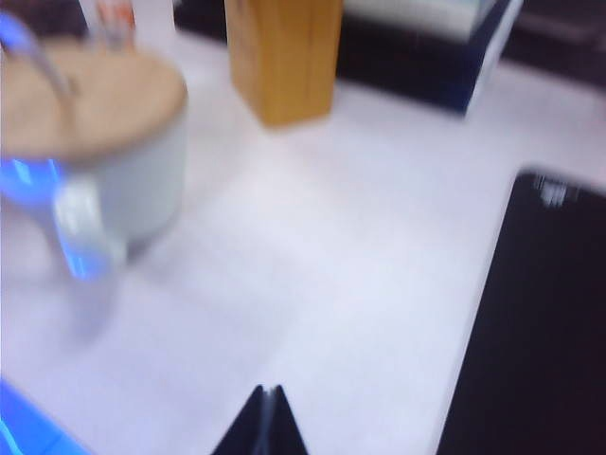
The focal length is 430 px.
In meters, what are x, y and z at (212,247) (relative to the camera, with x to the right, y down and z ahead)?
(-0.056, 0.013, 0.250)

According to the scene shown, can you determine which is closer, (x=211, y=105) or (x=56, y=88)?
(x=56, y=88)

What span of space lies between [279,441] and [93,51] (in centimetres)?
24.1

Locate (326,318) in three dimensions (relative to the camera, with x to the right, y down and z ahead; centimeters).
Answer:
(0.9, 4.7, 22.0)

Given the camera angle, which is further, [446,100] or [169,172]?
[446,100]

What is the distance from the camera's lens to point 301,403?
0.620 ft

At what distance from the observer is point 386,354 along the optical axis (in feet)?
0.68

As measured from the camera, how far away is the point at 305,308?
224 millimetres

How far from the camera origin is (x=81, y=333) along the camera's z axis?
20.9 cm

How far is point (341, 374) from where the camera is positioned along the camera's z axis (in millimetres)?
199

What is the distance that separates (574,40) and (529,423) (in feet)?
1.48

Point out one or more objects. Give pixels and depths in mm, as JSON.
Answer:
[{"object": "black mat", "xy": [540, 322], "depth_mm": 221}]

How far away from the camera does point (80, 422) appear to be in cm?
17.9

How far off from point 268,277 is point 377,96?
0.721 feet

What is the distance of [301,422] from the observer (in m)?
0.18

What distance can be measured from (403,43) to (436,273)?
0.677 ft

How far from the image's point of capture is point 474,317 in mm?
225

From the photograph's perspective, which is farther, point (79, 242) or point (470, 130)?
point (470, 130)
